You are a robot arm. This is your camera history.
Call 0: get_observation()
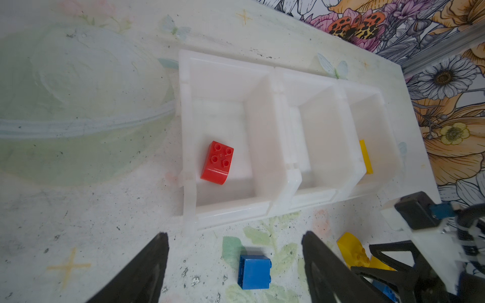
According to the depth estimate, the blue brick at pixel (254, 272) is 21.1 centimeters from the camera.
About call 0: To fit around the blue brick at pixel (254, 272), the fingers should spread 4.0 centimeters.
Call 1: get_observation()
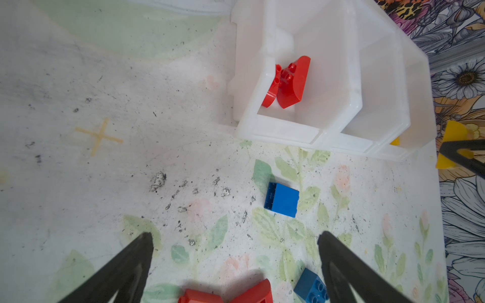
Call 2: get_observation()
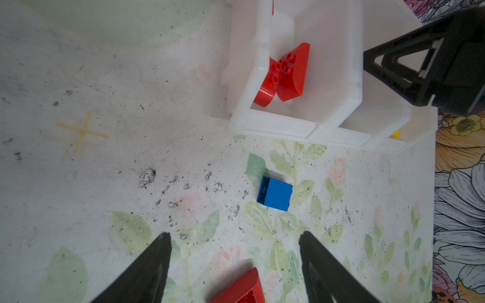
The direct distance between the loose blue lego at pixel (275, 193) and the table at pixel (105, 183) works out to 16.6 centimeters.
